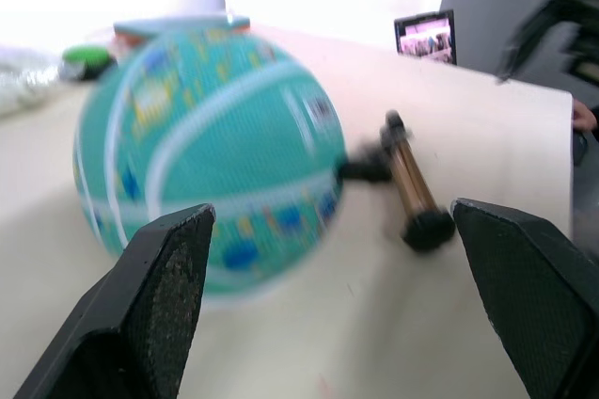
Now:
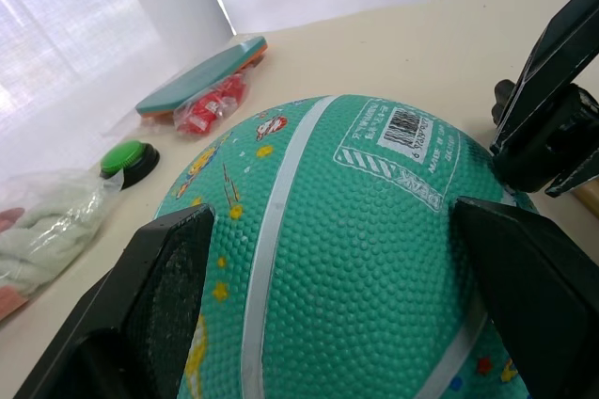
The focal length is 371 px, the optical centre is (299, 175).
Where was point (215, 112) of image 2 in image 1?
hidden
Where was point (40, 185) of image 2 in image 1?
out of view
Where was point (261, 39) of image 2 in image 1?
[246, 19]
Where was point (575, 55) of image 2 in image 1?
moved
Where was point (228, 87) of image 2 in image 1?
hidden
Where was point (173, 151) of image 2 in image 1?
hidden
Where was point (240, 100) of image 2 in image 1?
hidden
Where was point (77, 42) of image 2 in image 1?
out of view
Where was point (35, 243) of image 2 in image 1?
out of view
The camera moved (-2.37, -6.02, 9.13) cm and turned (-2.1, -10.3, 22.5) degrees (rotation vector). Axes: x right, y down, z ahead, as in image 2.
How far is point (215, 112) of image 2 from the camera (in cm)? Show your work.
Match in image 1: hidden, so can't triangulate
Estimated depth ≈ 53.1 cm
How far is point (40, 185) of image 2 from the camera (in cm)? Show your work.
Match in image 1: out of view, so can't triangulate
Estimated depth ≈ 47.5 cm
